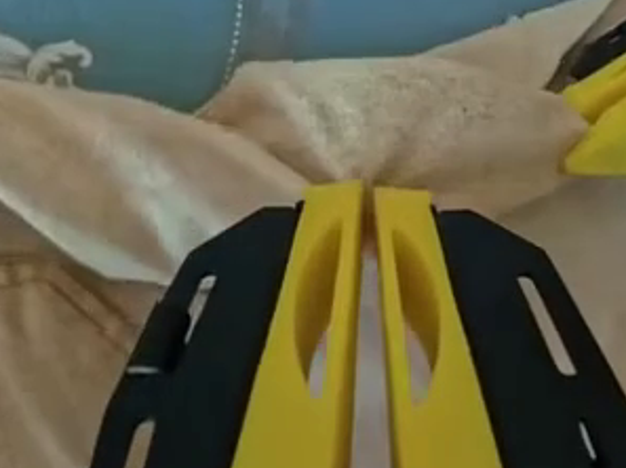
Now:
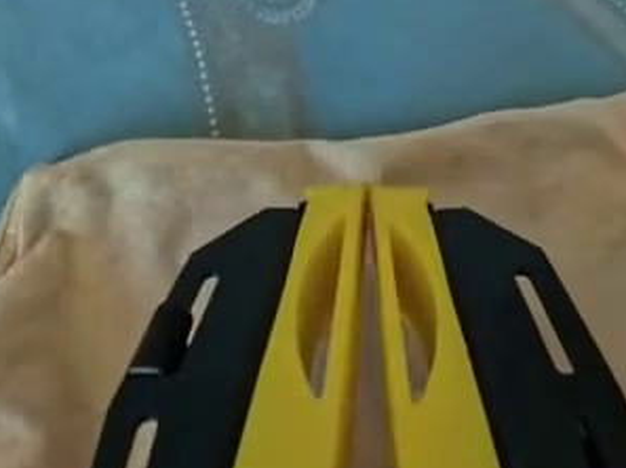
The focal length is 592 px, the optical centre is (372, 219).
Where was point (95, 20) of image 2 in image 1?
out of view
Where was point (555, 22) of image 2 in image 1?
out of view
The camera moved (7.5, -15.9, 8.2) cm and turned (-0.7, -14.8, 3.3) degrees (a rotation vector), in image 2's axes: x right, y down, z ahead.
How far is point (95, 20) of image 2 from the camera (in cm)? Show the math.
Same point in image 1: out of view, so can't triangulate
Estimated depth ≈ 29.1 cm
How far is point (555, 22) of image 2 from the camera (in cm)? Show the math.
Same point in image 1: out of view, so can't triangulate
Estimated depth ≈ 35.7 cm
